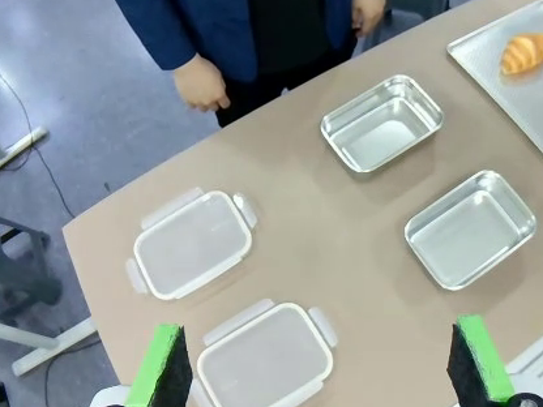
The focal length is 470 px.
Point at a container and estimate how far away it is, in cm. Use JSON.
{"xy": [392, 116], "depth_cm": 82.3}
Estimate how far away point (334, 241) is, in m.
0.74
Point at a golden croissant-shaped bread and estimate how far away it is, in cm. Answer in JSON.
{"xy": [527, 50], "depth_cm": 80.4}
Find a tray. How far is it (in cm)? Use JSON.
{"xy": [482, 221], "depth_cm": 73.0}
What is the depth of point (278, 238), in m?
0.75
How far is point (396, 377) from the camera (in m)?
0.65
